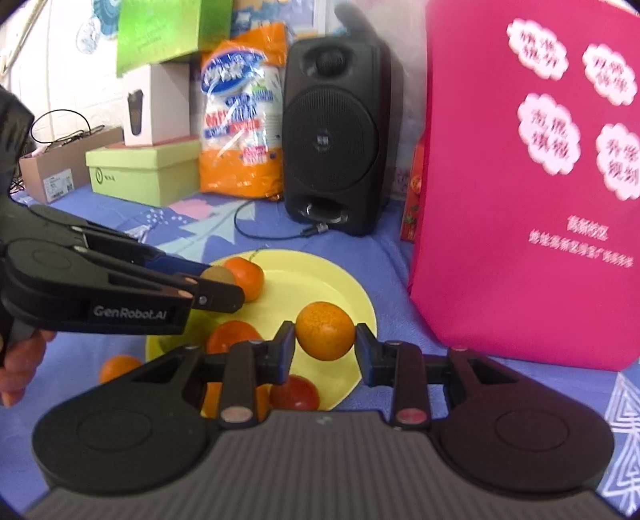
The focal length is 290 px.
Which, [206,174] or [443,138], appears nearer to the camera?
[443,138]

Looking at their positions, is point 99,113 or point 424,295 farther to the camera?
point 99,113

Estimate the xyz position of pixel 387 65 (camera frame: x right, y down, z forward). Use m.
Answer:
(0.066, -0.195, 0.254)

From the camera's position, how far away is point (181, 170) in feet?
1.369

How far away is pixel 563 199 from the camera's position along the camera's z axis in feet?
0.588

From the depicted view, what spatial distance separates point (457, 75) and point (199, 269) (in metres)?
0.250

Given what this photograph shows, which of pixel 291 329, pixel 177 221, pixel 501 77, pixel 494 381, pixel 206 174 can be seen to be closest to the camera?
pixel 494 381

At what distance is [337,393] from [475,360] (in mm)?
118

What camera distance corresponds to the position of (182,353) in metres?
0.080

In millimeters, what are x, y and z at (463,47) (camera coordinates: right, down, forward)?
(121, -181, 188)

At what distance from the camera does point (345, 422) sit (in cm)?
5.5

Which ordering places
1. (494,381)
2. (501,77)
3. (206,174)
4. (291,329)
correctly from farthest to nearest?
(206,174) → (501,77) → (291,329) → (494,381)

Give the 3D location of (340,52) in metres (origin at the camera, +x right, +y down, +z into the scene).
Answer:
(0.019, -0.215, 0.261)

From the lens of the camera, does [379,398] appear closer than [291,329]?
No

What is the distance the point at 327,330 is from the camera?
127 millimetres

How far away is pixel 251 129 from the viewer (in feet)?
1.262

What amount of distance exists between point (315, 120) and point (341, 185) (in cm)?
7.8

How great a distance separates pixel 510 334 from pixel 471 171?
128 mm

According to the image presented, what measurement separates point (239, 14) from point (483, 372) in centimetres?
56.0

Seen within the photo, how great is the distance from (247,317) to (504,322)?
209 millimetres

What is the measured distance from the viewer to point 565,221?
179mm

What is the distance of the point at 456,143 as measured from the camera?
19.2 cm

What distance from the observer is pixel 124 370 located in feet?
0.527
